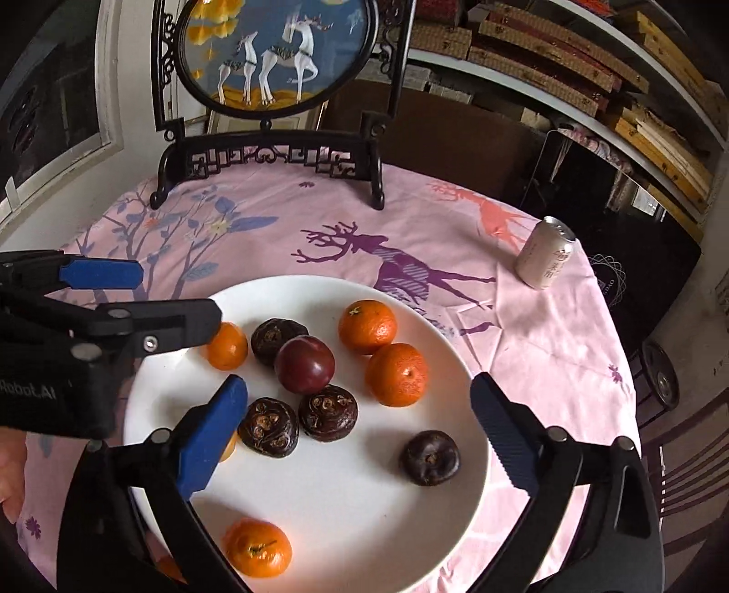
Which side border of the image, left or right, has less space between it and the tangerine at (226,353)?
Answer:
left
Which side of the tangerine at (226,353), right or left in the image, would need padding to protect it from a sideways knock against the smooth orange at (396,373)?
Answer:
right
